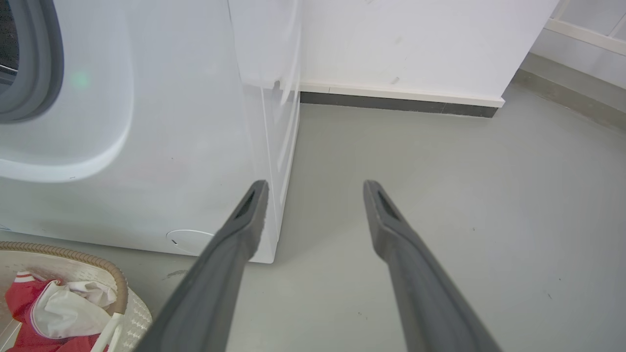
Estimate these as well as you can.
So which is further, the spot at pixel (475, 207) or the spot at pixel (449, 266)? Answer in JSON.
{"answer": "spot at pixel (475, 207)"}
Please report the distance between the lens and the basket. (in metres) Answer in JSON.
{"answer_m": 0.284}
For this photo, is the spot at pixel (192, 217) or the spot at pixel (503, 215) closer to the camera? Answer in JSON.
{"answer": "spot at pixel (192, 217)"}
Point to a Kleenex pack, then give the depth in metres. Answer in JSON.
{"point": null, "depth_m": null}
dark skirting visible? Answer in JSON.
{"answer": true}
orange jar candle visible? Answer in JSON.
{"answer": false}
